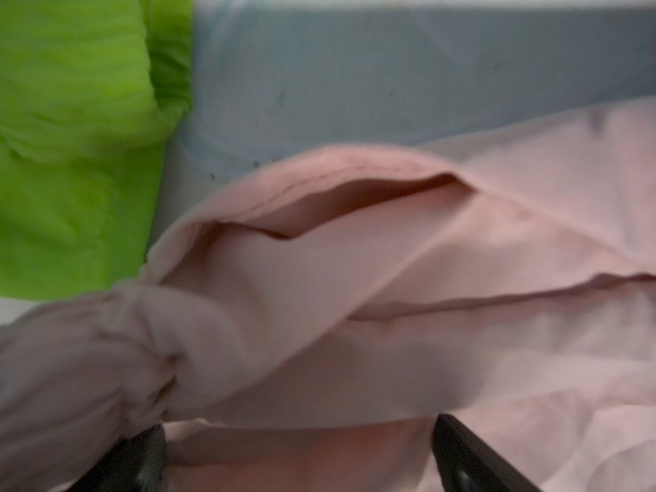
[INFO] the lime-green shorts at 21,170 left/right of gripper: Left
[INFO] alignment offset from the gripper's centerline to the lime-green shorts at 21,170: Left: 9 centimeters, up: 7 centimeters
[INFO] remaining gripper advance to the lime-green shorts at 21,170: 3 centimeters
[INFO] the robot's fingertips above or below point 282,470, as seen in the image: Above
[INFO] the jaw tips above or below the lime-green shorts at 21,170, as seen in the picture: Below
